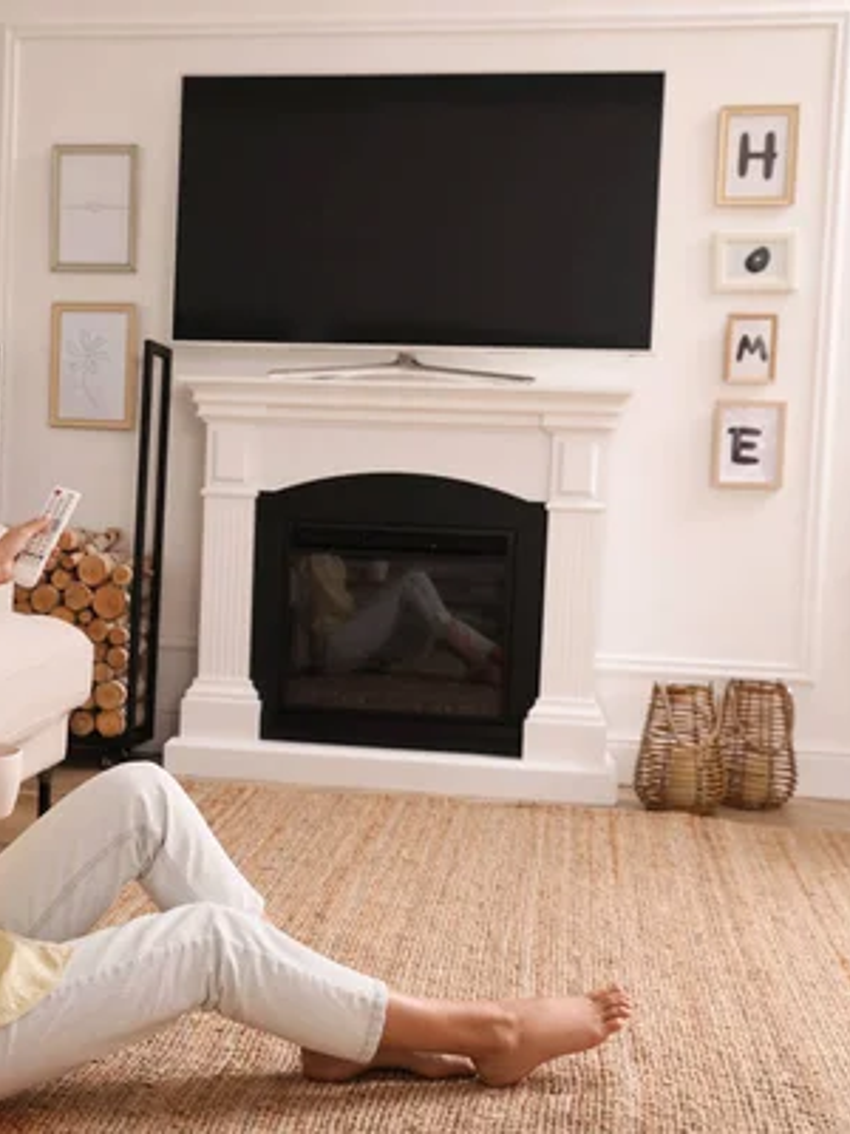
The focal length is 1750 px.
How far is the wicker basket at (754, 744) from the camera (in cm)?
434.8
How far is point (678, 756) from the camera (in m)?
4.285
